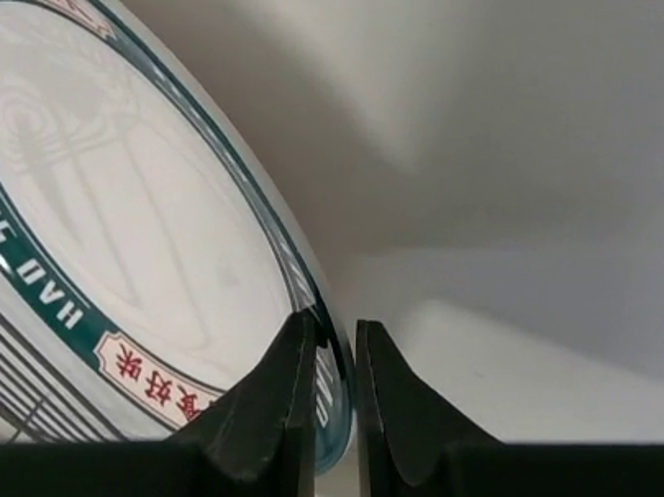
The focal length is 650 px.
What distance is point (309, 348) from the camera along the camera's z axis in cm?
12.3

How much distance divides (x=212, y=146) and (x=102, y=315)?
12.3 cm

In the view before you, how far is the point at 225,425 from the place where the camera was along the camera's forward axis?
85 millimetres

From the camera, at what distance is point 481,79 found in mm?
107

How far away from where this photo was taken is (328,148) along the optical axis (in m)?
0.137

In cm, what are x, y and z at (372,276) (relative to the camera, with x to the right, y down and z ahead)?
(1.0, 0.7, 16.2)

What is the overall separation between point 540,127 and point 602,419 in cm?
8.7

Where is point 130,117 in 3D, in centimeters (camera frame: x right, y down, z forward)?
(-4.8, -3.1, 15.5)

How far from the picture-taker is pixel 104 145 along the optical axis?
169 mm

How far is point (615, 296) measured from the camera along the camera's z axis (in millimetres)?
127

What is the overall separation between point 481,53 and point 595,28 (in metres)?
0.018

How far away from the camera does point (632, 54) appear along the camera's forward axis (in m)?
0.092

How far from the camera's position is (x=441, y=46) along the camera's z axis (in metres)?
0.106

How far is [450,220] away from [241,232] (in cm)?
5.7

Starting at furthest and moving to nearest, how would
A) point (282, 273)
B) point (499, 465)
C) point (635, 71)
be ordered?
point (282, 273)
point (635, 71)
point (499, 465)

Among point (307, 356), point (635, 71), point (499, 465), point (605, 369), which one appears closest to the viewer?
point (499, 465)

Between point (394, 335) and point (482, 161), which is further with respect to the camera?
point (394, 335)

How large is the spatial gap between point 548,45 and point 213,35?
66 mm

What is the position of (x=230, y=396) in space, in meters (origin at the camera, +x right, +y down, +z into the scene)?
(-0.015, 0.022, 0.097)

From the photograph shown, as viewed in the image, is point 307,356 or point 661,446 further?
point 307,356

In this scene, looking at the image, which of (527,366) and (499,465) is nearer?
(499,465)

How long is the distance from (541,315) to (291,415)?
7.5 cm

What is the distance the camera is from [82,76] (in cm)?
15.2
